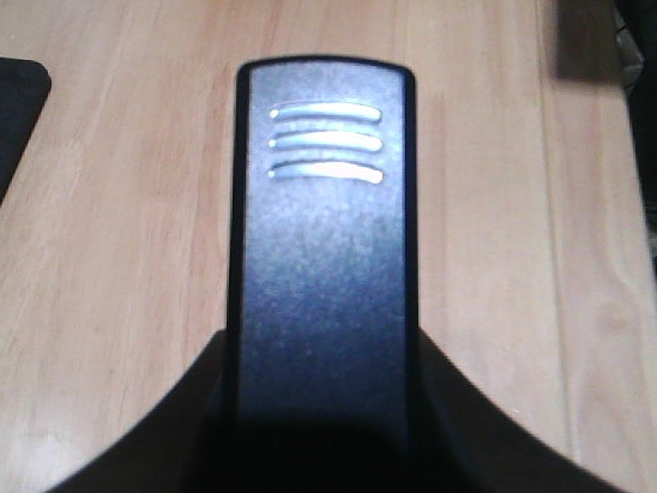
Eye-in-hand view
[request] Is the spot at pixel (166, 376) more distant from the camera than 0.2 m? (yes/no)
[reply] Yes
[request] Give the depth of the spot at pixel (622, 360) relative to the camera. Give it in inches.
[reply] ~9.6 in
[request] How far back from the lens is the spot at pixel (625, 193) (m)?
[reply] ~0.273 m
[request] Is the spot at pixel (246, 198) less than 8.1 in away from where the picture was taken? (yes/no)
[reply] Yes
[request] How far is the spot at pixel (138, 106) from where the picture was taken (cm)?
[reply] ~31.3 cm
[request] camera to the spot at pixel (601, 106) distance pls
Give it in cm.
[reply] ~29.3 cm
